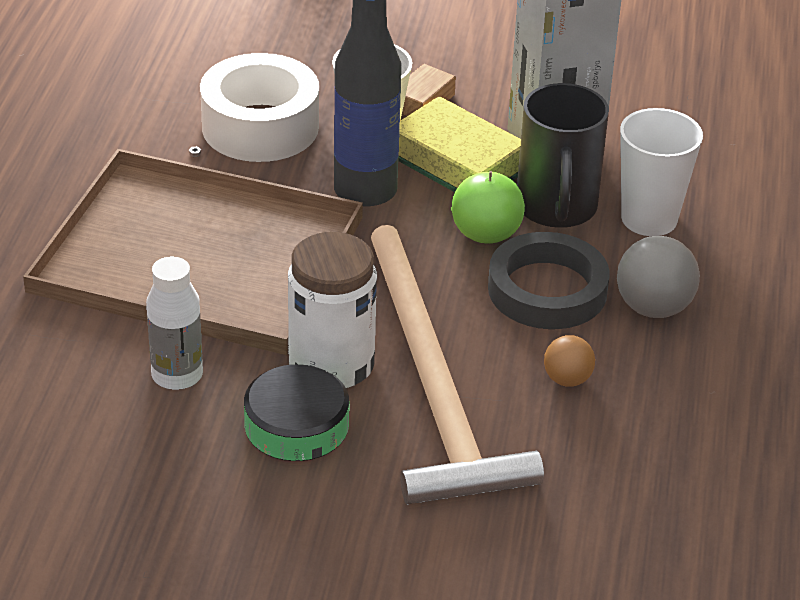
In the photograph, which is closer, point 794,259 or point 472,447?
point 472,447

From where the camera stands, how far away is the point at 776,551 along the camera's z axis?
153.4cm

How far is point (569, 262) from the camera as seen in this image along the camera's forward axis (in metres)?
1.785

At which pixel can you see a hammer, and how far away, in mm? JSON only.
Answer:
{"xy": [443, 399], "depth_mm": 1617}

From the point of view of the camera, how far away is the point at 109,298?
1.714 metres

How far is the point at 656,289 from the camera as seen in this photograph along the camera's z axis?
169.4 centimetres

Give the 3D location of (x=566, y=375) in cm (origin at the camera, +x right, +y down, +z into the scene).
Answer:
(13.8, 6.2, 164.5)

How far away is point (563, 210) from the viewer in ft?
5.826

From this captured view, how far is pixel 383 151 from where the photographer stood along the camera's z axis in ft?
5.952

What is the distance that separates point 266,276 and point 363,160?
14.6cm

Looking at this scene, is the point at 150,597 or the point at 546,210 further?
the point at 546,210

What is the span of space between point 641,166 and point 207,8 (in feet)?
1.857

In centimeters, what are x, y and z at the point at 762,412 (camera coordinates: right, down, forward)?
(30.2, 9.4, 165.3)

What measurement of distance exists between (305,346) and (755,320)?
40.6 centimetres

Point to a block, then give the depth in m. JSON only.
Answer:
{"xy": [427, 88], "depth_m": 1.958}

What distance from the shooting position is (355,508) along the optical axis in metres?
1.556

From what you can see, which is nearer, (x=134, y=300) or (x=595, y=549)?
(x=595, y=549)

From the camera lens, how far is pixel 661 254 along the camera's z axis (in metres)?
1.697

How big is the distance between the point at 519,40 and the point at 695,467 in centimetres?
47.9
